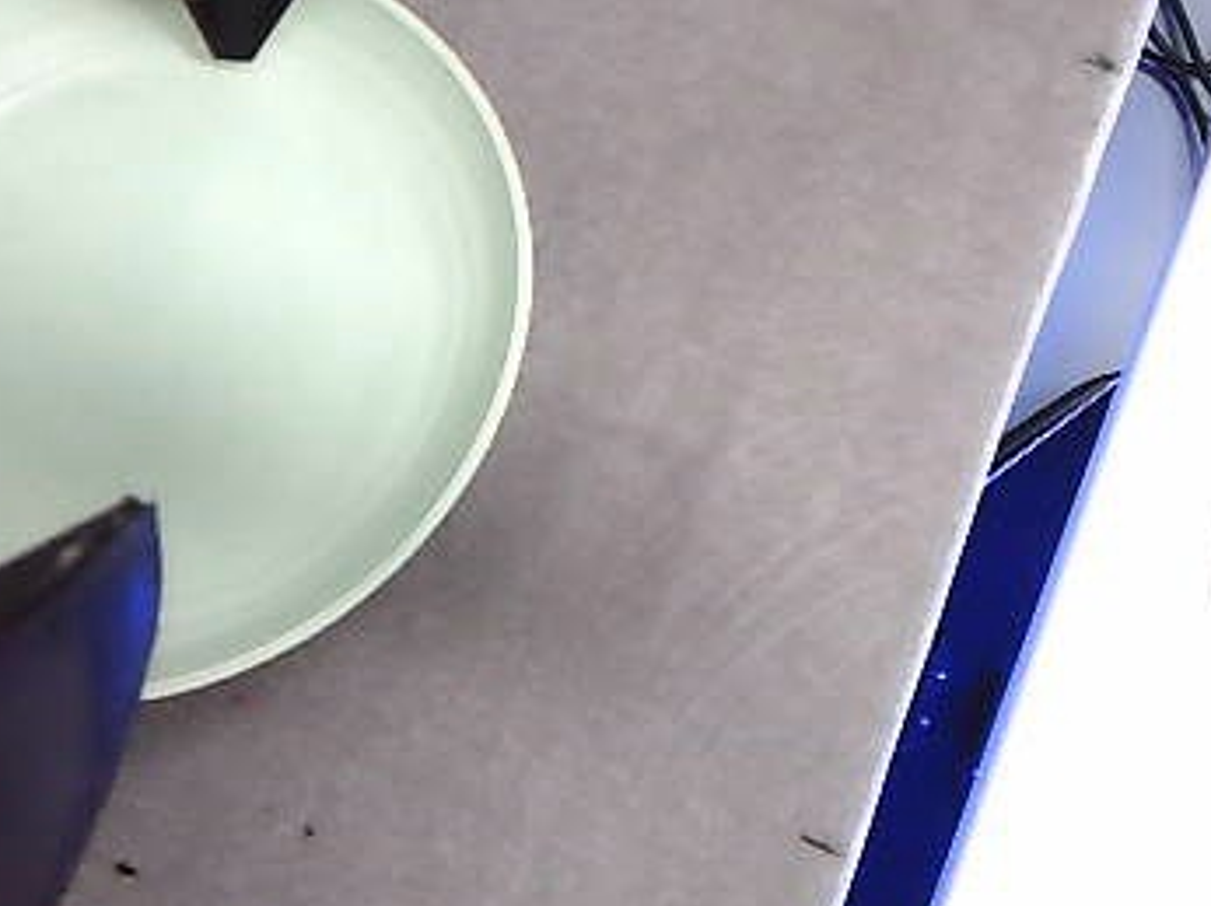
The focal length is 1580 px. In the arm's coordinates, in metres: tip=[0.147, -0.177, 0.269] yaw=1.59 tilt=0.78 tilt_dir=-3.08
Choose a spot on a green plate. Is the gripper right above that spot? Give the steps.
Green plate: pixel (61, 264)
Going straight down, the gripper lands at: (751, 799)
Offset right in the picture ≈ -0.178 m
Offset up in the picture ≈ 0.133 m
Picture right, in the arm's axes = (cos(yaw), sin(yaw)) = (cos(1.59), sin(1.59)) = (-0.019, 1.000)
Picture up, in the arm's axes = (-sin(yaw), cos(yaw)) = (-1.000, -0.019)
Move = offset right × picture right + offset up × picture up = -0.178 × (-0.019, 1.000) + 0.133 × (-1.000, -0.019) = (-0.130, -0.181) m
Goal = tip + move = (0.147, -0.177) + (-0.130, -0.181) = (0.017, -0.358) m
Distance to move = √((-0.130)² + (-0.181)²) = 0.223 m
Lined up (within 0.02 m)? 0.223 ≥ 0.02, so no
